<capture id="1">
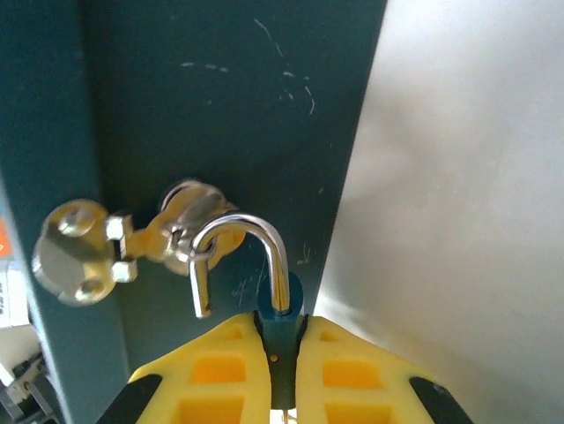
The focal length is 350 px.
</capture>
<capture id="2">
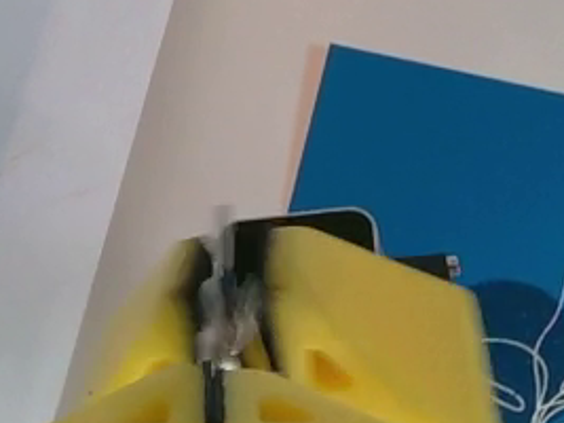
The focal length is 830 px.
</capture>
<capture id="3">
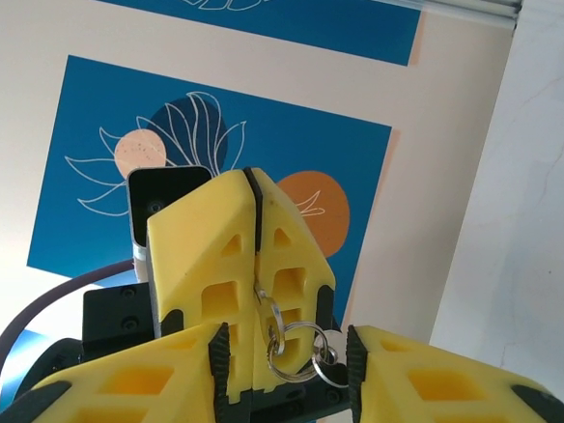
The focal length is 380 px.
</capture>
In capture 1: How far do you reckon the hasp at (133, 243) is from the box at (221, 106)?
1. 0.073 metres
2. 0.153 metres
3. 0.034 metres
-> 3
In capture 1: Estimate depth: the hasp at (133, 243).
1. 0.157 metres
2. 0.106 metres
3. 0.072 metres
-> 3
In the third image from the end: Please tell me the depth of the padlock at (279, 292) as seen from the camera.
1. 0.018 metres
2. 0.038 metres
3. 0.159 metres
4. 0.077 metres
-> 4
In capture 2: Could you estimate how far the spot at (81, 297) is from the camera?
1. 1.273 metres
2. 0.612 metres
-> 2
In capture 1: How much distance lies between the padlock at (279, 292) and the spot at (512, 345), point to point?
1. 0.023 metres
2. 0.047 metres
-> 2
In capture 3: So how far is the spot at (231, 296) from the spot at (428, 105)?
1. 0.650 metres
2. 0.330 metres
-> 1
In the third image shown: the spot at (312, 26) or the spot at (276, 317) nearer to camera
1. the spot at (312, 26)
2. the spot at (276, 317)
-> 2
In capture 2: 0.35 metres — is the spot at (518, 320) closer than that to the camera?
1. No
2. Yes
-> 1
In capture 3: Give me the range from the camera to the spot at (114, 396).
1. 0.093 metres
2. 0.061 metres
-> 2
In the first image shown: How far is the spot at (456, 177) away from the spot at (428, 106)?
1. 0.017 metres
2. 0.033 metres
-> 1
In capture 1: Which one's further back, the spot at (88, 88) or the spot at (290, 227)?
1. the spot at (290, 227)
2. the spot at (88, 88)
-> 1
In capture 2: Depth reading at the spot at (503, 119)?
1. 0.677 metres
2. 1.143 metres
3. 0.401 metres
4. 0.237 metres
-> 1
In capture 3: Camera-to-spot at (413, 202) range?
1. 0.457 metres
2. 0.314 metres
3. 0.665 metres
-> 3
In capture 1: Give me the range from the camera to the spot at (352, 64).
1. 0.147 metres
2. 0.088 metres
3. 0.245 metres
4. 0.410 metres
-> 2
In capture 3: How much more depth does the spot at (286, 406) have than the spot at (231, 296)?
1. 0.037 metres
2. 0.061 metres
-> 1
